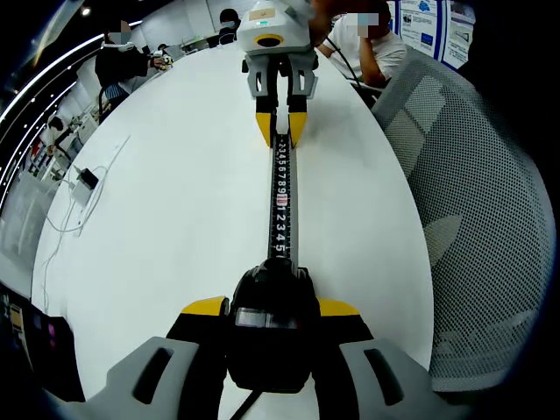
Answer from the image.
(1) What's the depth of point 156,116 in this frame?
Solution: 390 millimetres
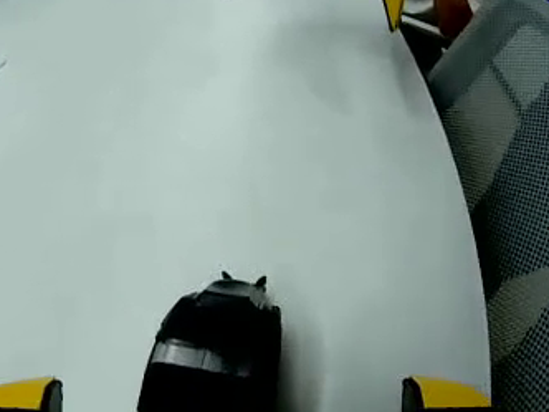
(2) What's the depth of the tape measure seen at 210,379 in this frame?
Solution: 92 millimetres
